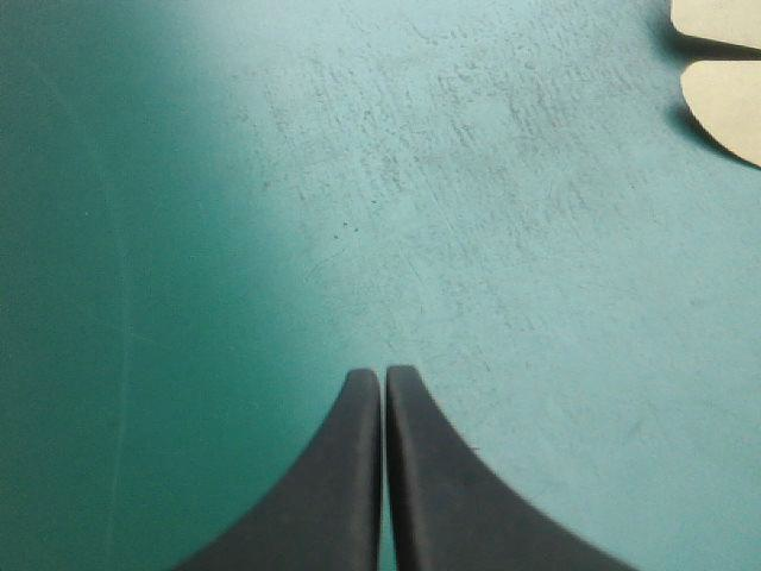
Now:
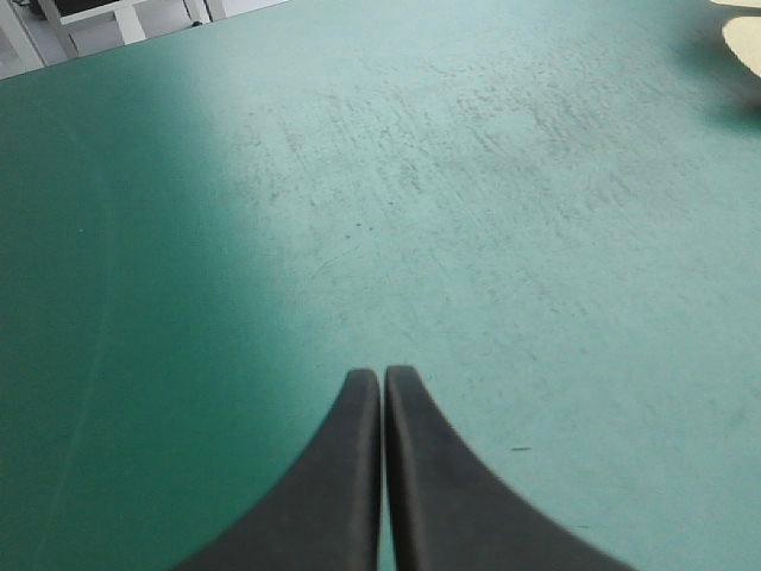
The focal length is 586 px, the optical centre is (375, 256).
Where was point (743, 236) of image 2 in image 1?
[671, 258]
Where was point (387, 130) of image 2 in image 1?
[370, 111]
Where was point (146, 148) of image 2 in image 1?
[134, 114]
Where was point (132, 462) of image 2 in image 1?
[171, 449]
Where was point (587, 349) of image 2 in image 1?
[531, 363]
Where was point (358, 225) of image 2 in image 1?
[345, 224]
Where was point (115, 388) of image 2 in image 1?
[146, 382]
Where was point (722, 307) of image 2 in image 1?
[641, 329]
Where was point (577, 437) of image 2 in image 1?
[515, 439]
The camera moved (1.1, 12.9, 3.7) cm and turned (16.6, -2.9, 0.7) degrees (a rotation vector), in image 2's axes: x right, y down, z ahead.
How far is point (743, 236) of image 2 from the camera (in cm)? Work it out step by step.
Match in image 1: (671, 258)
Lens distortion: small
Without the rotation = (671, 258) rotated by (-16.6, 2.9, -0.7) degrees = (725, 431)
Parallax in y = 431 - 236 = 195 px
Pixels from centre = 431 - 256 = 175 px
Depth = (focal length × move down - pixels from centre × move ahead) / parallax = (586 × 12.9 - 175 × 3.7) / 195 = (7559.4 - 647.5) / 195 = 6911.9 / 195 = 35.4 cm
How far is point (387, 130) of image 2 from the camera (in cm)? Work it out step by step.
Match in image 1: (370, 111)
Lens distortion: small
Without the rotation = (370, 111) rotated by (-16.6, 2.9, -0.7) degrees = (399, 284)
Parallax in y = 284 - 130 = 154 px
Pixels from centre = 284 - 256 = 28 px
Depth = (focal length × move down - pixels from centre × move ahead) / parallax = (586 × 12.9 - 28 × 3.7) / 154 = (7559.4 - 103.6) / 154 = 7455.8 / 154 = 48.4 cm
